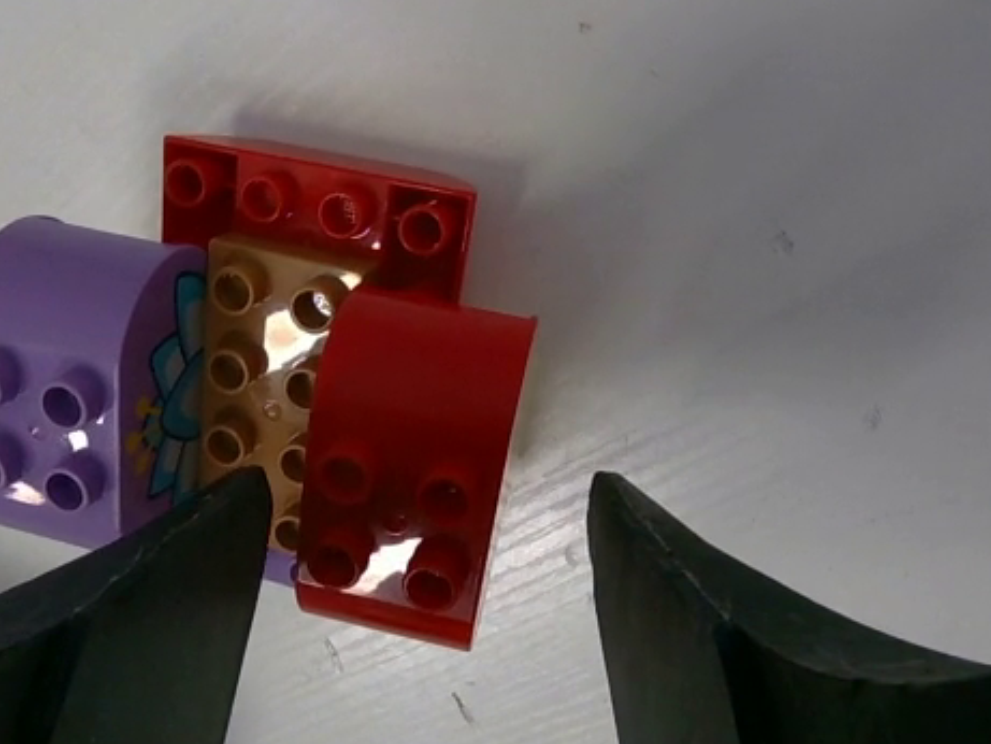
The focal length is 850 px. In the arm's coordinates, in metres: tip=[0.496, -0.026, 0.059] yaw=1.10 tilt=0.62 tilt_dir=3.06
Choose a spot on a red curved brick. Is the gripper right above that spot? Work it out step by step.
Red curved brick: at (409, 454)
Spot straight below the gripper: (426, 489)
Gap right in the image ≈ 0.002 m
Gap up in the image ≈ 0.012 m
Image right, in the arm's axes = (cos(yaw), sin(yaw)) = (cos(1.10), sin(1.10)) = (0.454, 0.891)
Image up, in the arm's axes = (-sin(yaw), cos(yaw)) = (-0.891, 0.454)
Move = gap right × image right + gap up × image up = 0.002 × (0.454, 0.891) + 0.012 × (-0.891, 0.454) = (-0.010, 0.007) m
Target = tip + move = (0.496, -0.026) + (-0.010, 0.007) = (0.486, -0.019) m
Length of the move = √((-0.010)² + 0.007²) = 0.012 m
Lined up (within 0.02 m)? 0.012 < 0.02, so yes
